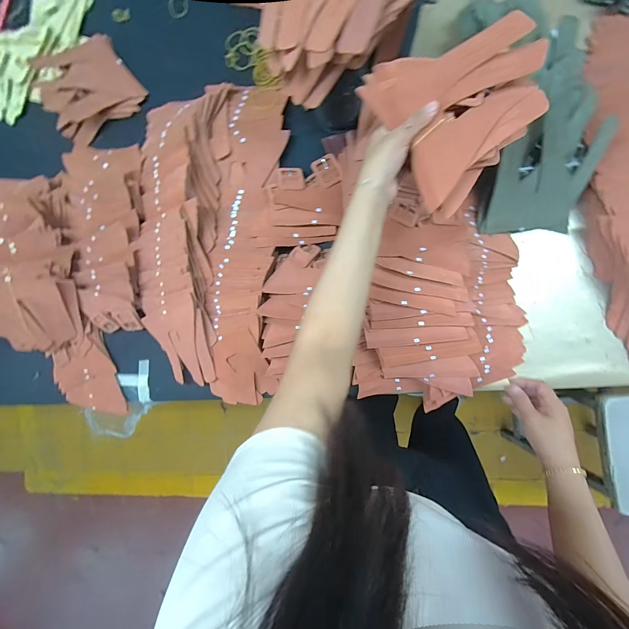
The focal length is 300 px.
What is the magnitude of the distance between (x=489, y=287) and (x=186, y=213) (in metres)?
0.546

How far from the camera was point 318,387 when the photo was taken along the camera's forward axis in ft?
0.925

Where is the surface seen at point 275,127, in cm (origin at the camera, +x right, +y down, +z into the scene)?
(-7.2, -34.3, 55.0)

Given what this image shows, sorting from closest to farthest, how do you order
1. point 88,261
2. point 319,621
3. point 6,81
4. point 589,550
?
point 319,621 → point 589,550 → point 88,261 → point 6,81

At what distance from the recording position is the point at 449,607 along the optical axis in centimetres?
17.5

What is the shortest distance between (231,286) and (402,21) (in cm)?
45.6

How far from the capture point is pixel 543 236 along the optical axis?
533mm

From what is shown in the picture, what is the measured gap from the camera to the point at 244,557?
0.485 feet

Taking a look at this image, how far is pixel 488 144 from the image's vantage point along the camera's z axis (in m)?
0.346

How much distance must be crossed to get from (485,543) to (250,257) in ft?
1.602

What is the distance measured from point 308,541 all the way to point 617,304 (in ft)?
2.096

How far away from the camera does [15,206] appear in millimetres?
564

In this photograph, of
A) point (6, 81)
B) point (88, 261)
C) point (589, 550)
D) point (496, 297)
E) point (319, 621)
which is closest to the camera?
point (319, 621)

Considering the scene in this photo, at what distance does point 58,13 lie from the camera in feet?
2.057

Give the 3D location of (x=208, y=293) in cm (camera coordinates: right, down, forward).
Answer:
(-19.8, -3.8, 55.9)

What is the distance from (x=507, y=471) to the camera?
121.4 centimetres

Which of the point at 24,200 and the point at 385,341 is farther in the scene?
the point at 24,200

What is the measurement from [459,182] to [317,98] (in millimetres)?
226

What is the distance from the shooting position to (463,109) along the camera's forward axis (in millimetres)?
354

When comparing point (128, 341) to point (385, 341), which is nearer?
point (385, 341)

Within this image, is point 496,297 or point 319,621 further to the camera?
point 496,297

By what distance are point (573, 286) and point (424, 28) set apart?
1.806 ft

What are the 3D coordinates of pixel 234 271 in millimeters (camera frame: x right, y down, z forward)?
(-147, -79, 547)
